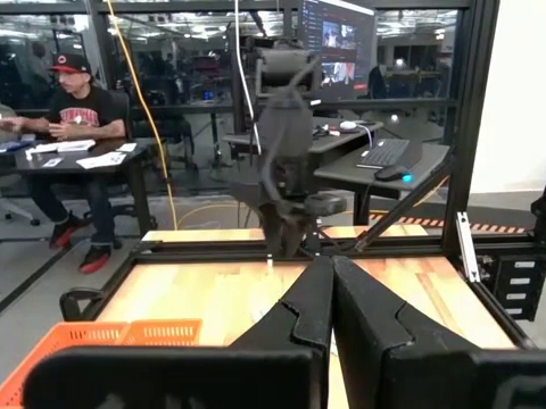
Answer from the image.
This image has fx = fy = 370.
Is point (150,19) more distant from the camera than 2 meters?
A) Yes B) No
A
what is distance of point (511,301) to the camera
A) 0.28 meters B) 0.48 meters C) 1.38 meters D) 0.81 meters
D
Tell me which of point (522,222) and point (116,206) sits nearer to the lens.
A) point (116,206) B) point (522,222)
B
Along the viewing direction, how far away is point (90,275)?
A) 2.46 meters B) 4.97 meters C) 1.22 meters D) 10.01 meters
A
What's the z-distance of point (463,268) from the camera?
A) 0.75 meters B) 0.40 meters
A
Can you tell how far point (44,285) is from the camera?
A) 4.77 meters B) 9.60 meters C) 19.32 meters D) 2.37 meters
D
Find the real distance, not the image one, between point (511,301) and point (44,285).
A) 1.16 meters B) 2.53 meters C) 0.53 meters D) 5.50 meters
B
